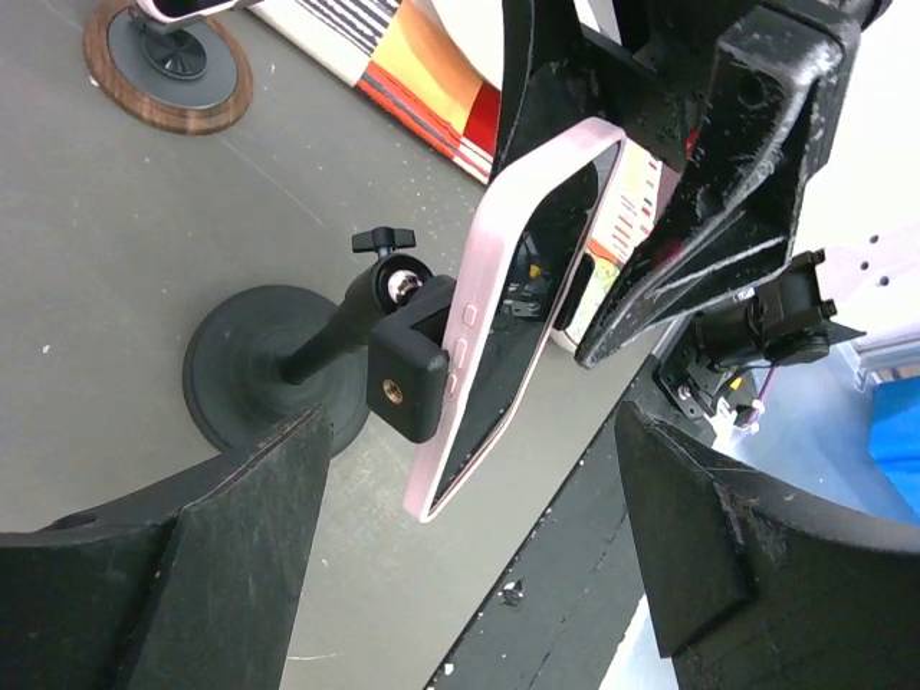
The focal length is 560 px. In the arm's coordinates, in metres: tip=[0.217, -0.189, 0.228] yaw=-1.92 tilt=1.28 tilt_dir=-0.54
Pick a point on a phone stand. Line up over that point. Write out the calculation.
Phone stand: pixel (180, 75)
Where the gripper would land: (435, 430)
Gap right in the picture ≈ -0.091 m
Gap up in the picture ≈ 0.237 m
Picture right, in the arm's axes = (cos(yaw), sin(yaw)) = (cos(-1.92), sin(-1.92)) = (-0.342, -0.940)
Picture up, in the arm's axes = (-sin(yaw), cos(yaw)) = (0.940, -0.342)
Move = gap right × picture right + gap up × picture up = -0.091 × (-0.342, -0.940) + 0.237 × (0.940, -0.342) = (0.254, 0.004) m
Target = tip + move = (0.217, -0.189) + (0.254, 0.004) = (0.471, -0.185) m
Distance to move = √(0.254² + 0.004²) = 0.254 m
Lined up to begin with (within 0.02 m)? 0.254 ≥ 0.02, so no
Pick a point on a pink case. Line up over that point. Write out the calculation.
Pink case: pixel (515, 193)
Where the gripper would land: (435, 430)
Gap right in the picture ≈ -0.010 m (as if seen from straight overhead; perspective puts the point's pixel right of the landing spot)
Gap up in the picture ≈ 0.047 m
Picture right, in the arm's axes = (cos(yaw), sin(yaw)) = (cos(-1.92), sin(-1.92)) = (-0.342, -0.940)
Picture up, in the arm's axes = (-sin(yaw), cos(yaw)) = (0.940, -0.342)
Move = gap right × picture right + gap up × picture up = -0.010 × (-0.342, -0.940) + 0.047 × (0.940, -0.342) = (0.048, -0.007) m
Target = tip + move = (0.217, -0.189) + (0.048, -0.007) = (0.265, -0.196) m
Distance to move = √(0.048² + (-0.007)²) = 0.049 m
Lined up to begin with (within 0.02 m)? 0.049 ≥ 0.02, so no
